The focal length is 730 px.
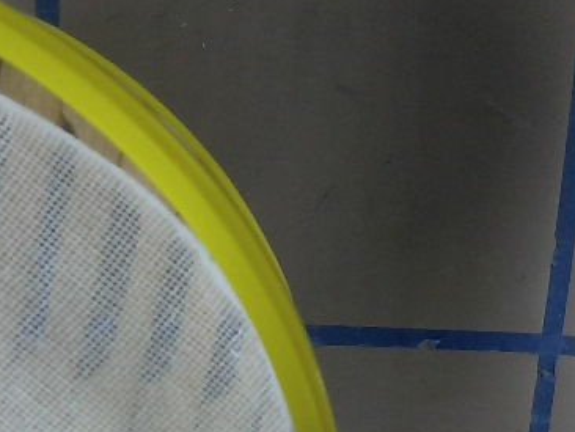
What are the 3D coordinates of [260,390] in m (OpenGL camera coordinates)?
(-0.006, -0.037, -0.155)

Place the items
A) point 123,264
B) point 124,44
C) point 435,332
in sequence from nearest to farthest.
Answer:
point 123,264
point 124,44
point 435,332

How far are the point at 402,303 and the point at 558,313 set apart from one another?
7.4 centimetres

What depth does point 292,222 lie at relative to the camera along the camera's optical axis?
1.087 ft

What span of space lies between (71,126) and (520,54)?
9.40 inches

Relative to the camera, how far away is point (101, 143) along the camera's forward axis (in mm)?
144

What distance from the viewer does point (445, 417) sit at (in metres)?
0.352

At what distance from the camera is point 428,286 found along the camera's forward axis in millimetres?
340

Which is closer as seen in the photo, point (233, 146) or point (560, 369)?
point (233, 146)

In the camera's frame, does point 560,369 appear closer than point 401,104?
No

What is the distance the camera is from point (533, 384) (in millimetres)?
352

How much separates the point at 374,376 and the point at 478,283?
6.5cm

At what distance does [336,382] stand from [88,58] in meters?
0.251

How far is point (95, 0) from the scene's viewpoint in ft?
1.018

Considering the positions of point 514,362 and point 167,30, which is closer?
point 167,30

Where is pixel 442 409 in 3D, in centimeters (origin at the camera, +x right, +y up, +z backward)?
(7.4, -9.3, -35.1)

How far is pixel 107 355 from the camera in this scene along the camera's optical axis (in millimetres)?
158

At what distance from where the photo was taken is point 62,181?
149 mm

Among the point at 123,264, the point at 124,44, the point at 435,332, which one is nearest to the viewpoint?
the point at 123,264

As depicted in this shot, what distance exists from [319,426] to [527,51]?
0.244 m

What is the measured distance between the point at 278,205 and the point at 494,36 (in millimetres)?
119

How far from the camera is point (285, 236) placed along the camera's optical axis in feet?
1.089

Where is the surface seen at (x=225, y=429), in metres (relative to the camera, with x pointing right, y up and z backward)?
(-0.014, -0.047, -0.159)
